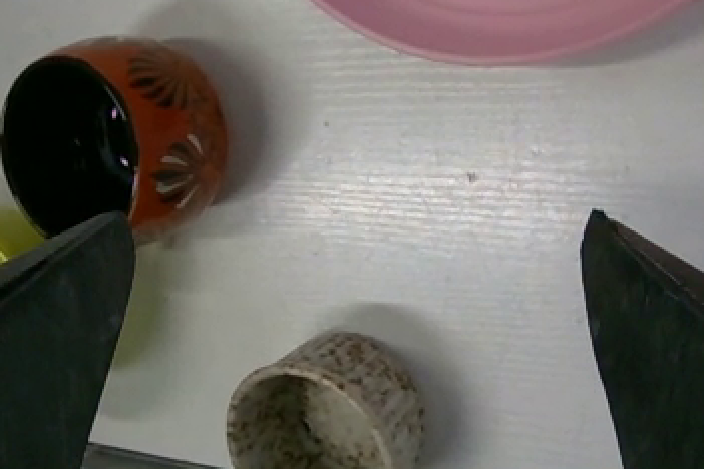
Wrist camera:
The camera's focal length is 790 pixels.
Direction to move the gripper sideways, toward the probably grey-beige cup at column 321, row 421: left.
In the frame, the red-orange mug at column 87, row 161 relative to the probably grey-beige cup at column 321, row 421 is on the left.
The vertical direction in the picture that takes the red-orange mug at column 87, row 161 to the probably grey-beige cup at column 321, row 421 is down.
